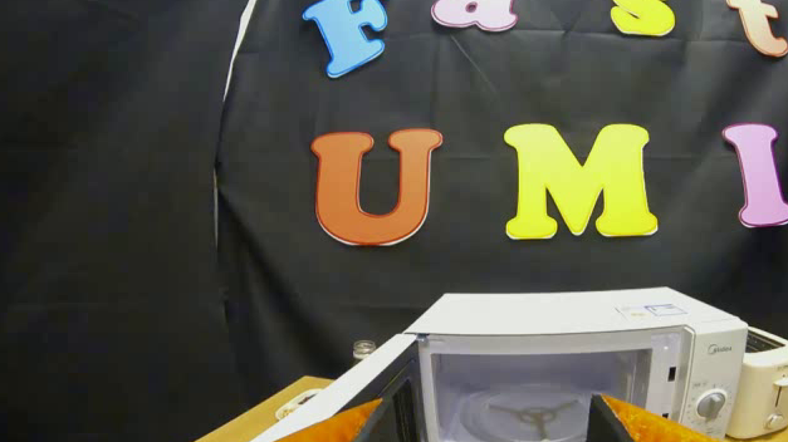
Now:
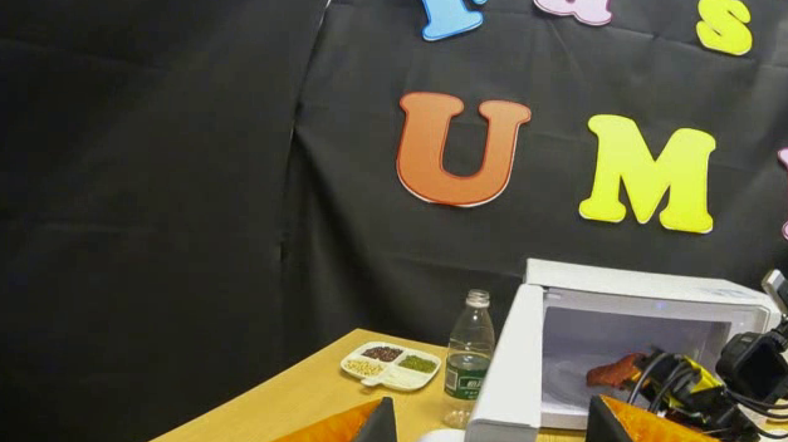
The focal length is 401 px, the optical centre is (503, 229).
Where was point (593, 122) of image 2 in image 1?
[510, 135]
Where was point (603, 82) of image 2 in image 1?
[516, 90]
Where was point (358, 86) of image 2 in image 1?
[271, 134]
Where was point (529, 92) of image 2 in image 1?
[439, 114]
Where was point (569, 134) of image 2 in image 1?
[486, 152]
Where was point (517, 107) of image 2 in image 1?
[427, 132]
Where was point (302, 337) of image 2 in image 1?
[259, 388]
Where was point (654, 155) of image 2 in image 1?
[580, 159]
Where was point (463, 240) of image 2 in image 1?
[391, 279]
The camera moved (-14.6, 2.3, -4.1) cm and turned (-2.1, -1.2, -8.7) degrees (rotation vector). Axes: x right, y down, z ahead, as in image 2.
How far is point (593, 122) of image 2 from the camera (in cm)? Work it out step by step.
Match in image 1: (510, 135)
Lens distortion: too large to triangulate
Depth by eye ≈ 91.8 cm
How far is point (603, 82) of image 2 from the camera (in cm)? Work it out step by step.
Match in image 1: (516, 90)
Lens distortion: too large to triangulate
Depth by eye ≈ 92.0 cm
